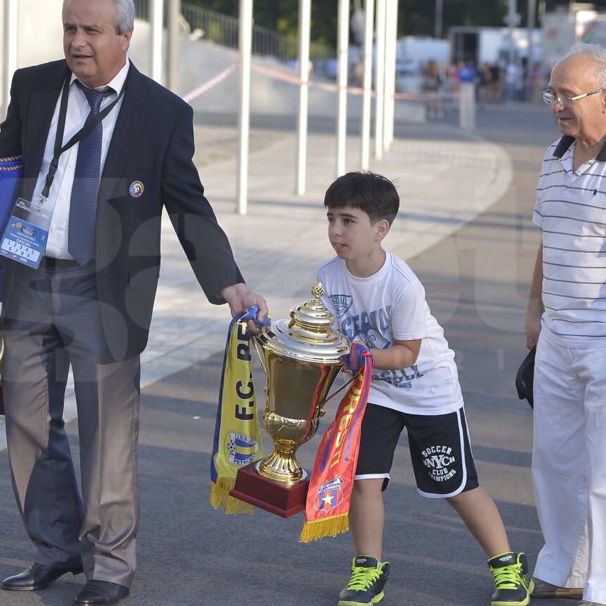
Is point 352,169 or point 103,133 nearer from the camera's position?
point 103,133

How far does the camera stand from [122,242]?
4073 mm

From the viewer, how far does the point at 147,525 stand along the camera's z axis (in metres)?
5.13

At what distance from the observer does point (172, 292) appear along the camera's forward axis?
397 inches

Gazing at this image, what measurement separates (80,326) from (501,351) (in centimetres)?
485

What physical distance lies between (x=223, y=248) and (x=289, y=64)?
34.1 m

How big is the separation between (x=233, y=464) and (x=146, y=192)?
910 mm

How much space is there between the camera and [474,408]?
7.15 metres

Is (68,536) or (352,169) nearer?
(68,536)

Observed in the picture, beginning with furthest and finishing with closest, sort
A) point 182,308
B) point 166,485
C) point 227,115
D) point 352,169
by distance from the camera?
point 227,115 → point 352,169 → point 182,308 → point 166,485

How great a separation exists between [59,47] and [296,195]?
2131 centimetres

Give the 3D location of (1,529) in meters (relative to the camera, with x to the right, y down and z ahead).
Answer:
(-1.16, 0.87, 5.00)

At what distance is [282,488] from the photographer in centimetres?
403

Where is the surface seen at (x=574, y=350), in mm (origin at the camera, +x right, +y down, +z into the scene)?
(888, 156, 4233)

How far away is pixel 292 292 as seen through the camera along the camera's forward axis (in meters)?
9.94

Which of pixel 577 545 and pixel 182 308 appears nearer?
pixel 577 545

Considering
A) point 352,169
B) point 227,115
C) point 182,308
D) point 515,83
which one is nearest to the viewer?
point 182,308

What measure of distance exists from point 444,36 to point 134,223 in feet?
244

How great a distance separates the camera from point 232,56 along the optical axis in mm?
37017

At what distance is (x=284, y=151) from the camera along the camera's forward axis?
23843 mm

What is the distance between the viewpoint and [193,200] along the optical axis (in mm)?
4146

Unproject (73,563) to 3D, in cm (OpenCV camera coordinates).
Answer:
(-78, 88, 440)

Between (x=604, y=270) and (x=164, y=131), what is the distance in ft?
4.85
